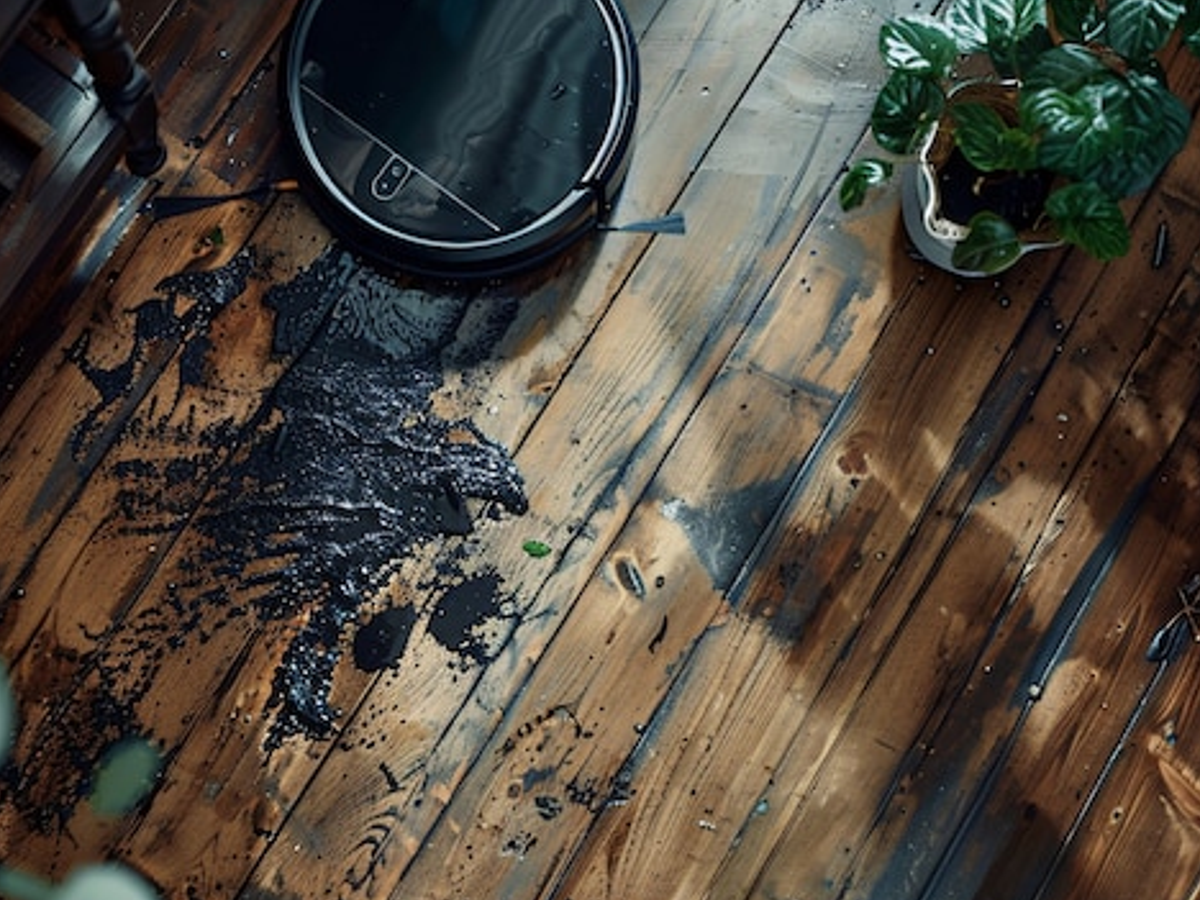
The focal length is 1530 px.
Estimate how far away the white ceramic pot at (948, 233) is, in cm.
180.4
